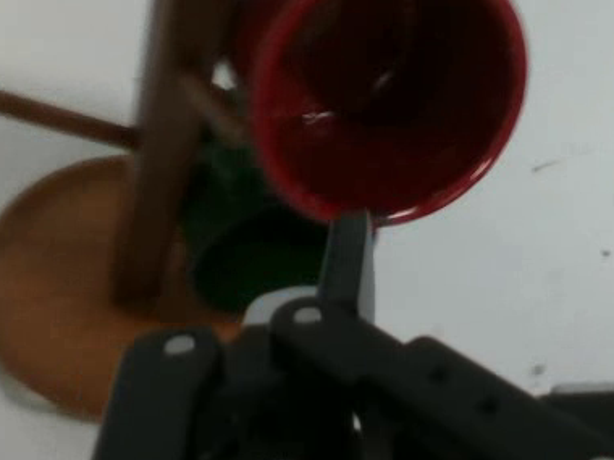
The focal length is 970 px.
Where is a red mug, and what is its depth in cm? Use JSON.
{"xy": [377, 50], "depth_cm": 36.9}
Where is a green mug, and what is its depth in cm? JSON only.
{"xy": [251, 246], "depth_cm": 43.4}
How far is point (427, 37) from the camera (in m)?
0.363
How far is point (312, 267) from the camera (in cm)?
44.4
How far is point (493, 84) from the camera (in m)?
0.331
